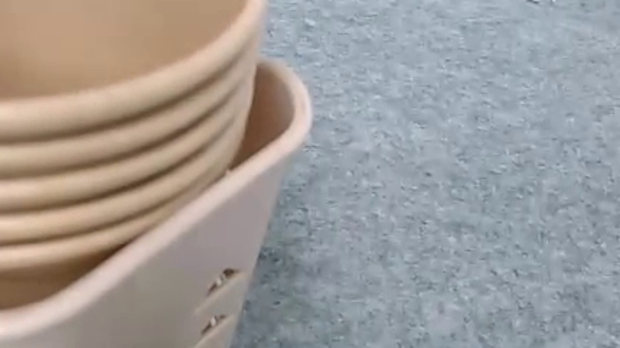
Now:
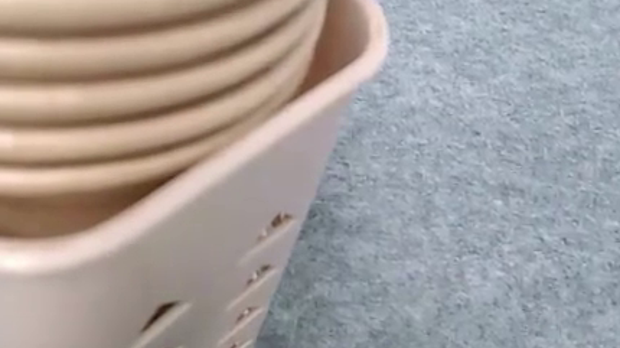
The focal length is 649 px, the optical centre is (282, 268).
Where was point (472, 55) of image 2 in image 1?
[421, 101]
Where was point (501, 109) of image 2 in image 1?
[450, 150]
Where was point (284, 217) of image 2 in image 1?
[232, 271]
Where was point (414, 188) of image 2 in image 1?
[371, 229]
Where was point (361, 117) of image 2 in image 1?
[317, 164]
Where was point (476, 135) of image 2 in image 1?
[428, 176]
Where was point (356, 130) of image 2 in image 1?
[313, 177]
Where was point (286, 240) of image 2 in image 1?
[236, 291]
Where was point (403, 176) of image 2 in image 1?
[359, 218]
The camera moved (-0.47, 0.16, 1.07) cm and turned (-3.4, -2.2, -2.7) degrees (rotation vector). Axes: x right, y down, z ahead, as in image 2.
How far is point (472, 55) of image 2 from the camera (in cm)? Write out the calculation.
Same point in image 1: (421, 101)
Lens distortion: small
Without the rotation = (421, 101) rotated by (3.4, 2.2, 2.7) degrees = (459, 65)
Disparity in x = 459 - 472 = -13 px
Pixels from centre = 459 - 282 = 177 px
Depth = (focal length * move right - pixels from centre * move ahead) / disparity = (649 * (-0.47) - 177 * 1.07) / (-13) = (-305.03 - 189.39) / (-13) = -494.42 / (-13) = 38.0 cm
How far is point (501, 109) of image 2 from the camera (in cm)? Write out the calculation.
Same point in image 1: (450, 150)
Lens distortion: small
Without the rotation = (450, 150) rotated by (3.4, 2.2, 2.7) degrees = (486, 117)
Disparity in x = 486 - 501 = -15 px
Pixels from centre = 486 - 282 = 204 px
Depth = (focal length * move right - pixels from centre * move ahead) / disparity = (649 * (-0.47) - 204 * 1.07) / (-15) = (-305.03 - 218.28) / (-15) = -523.31 / (-15) = 34.9 cm
